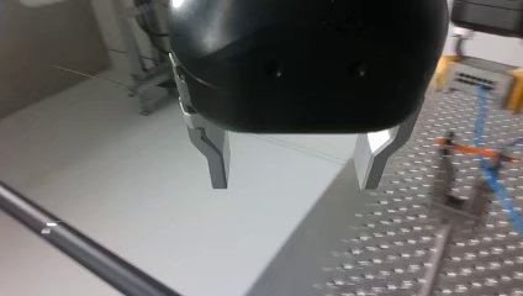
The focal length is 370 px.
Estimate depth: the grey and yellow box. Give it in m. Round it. 0.29
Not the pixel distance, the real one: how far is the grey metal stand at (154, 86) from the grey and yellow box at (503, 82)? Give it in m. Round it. 1.94
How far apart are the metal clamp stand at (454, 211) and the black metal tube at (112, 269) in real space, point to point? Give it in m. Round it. 0.33
